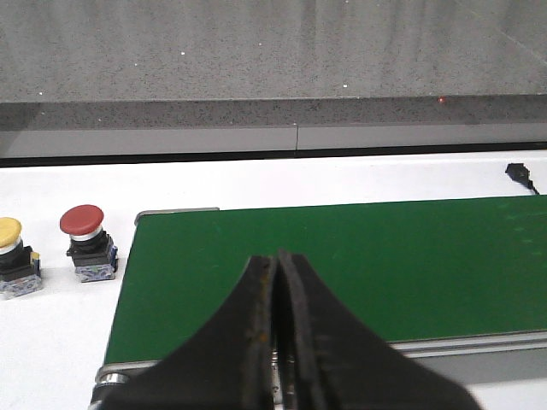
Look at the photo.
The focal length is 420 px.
After flipping this image so top swaps with bottom, is the yellow button at 10,226 on the left or right?
1) right
2) left
2

Does moving the yellow button at 10,226 to the image centre require decreasing its x-coordinate?
1) no
2) yes
1

